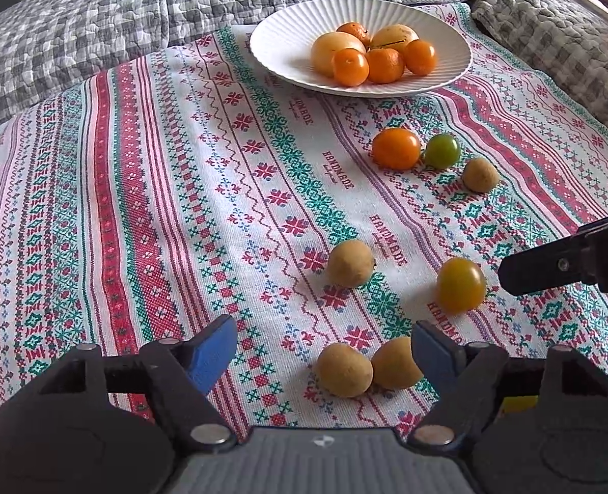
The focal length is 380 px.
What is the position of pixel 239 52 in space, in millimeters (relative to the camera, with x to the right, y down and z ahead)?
(-72, -208, 367)

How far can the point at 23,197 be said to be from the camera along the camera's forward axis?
0.877 feet

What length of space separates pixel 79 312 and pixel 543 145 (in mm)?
382

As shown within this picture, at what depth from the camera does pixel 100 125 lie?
0.308 metres

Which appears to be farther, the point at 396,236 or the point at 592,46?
the point at 592,46

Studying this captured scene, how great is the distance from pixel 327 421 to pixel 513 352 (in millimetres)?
112

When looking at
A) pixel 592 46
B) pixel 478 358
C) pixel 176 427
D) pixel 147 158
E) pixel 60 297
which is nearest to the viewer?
pixel 176 427

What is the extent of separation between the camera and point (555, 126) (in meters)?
0.293

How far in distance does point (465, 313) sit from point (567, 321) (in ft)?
0.234

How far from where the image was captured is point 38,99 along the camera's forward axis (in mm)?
342

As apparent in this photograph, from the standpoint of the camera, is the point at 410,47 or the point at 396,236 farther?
the point at 410,47

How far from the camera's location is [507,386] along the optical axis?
3.10 inches

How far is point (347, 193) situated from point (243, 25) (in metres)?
0.265

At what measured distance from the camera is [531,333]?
0.192m

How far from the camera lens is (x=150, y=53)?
14.54 inches

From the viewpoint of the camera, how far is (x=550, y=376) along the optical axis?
70 millimetres

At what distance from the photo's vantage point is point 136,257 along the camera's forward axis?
0.748ft

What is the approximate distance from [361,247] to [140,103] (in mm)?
260

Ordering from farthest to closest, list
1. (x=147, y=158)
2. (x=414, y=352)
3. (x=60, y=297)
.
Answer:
(x=147, y=158) > (x=60, y=297) > (x=414, y=352)

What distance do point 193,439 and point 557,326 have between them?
0.717 feet

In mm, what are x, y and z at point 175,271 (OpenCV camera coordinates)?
(-77, 15, 219)

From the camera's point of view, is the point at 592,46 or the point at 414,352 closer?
the point at 414,352

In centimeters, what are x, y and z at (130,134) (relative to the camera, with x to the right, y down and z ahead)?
(-15.4, -9.7, 29.9)
